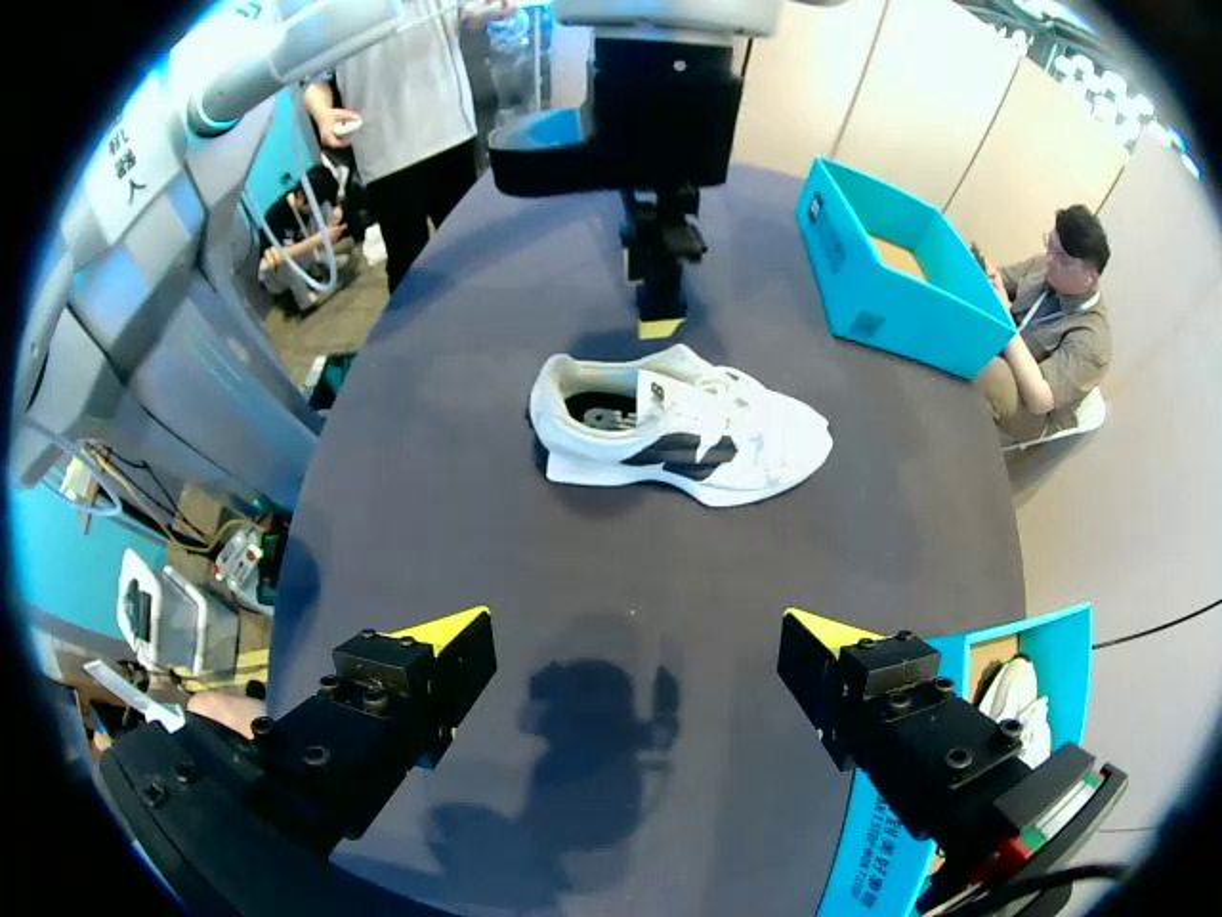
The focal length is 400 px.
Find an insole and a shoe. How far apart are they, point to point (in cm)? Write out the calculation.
Insole: at (608, 411), depth ≈ 36.9 cm
Shoe: at (673, 419), depth ≈ 30.2 cm
Difference across the image ≈ 5.6 cm
Depth difference = 36.9 − 30.2 = 6.7 cm
Straight-line distance = √(difference across the image² + depth difference²) = √(5.6² + 6.7²) = 8.7 cm
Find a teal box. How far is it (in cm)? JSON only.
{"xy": [944, 319], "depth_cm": 41.1}
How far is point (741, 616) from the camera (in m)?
0.345
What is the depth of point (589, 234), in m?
0.549
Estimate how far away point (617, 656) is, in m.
0.324
